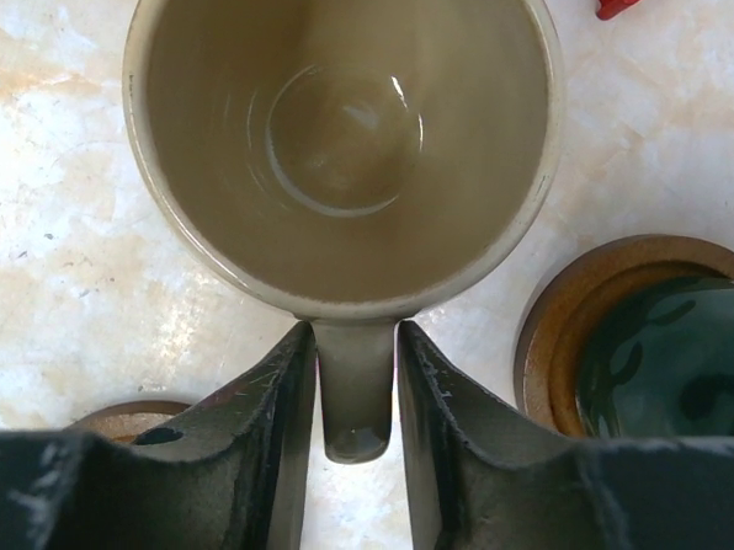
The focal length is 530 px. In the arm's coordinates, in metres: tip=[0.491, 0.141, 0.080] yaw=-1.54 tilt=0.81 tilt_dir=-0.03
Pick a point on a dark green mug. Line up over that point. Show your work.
Dark green mug: at (721, 358)
Spot straight below the gripper: (356, 331)
Offset right in the image ~ 0.094 m
Offset up in the image ~ -0.004 m
Image right, in the arm's axes = (cos(yaw), sin(yaw)) = (cos(-1.54), sin(-1.54)) = (0.031, -1.000)
Image up, in the arm's axes = (-sin(yaw), cos(yaw)) = (1.000, 0.031)
Move = offset right * image right + offset up * image up = 0.094 * (0.031, -1.000) + (-0.004) * (1.000, 0.031) = (-0.001, -0.094) m
Goal = tip + move = (0.491, 0.141) + (-0.001, -0.094) = (0.490, 0.047) m
Distance to move = sqrt((-0.001)**2 + (-0.094)**2) = 0.094 m
Lined up to begin with (within 0.02 m)? 0.094 >= 0.02, so no
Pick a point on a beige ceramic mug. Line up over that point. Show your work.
Beige ceramic mug: at (342, 89)
Spot straight below the gripper: (356, 331)
Offset right in the image ~ -0.004 m
Offset up in the image ~ 0.075 m
Image right, in the arm's axes = (cos(yaw), sin(yaw)) = (cos(-1.54), sin(-1.54)) = (0.031, -1.000)
Image up, in the arm's axes = (-sin(yaw), cos(yaw)) = (1.000, 0.031)
Move = offset right * image right + offset up * image up = -0.004 * (0.031, -1.000) + 0.075 * (1.000, 0.031) = (0.075, 0.006) m
Goal = tip + move = (0.491, 0.141) + (0.075, 0.006) = (0.566, 0.147) m
Distance to move = sqrt(0.075**2 + 0.006**2) = 0.075 m
Lined up to begin with (within 0.02 m)? 0.075 >= 0.02, so no
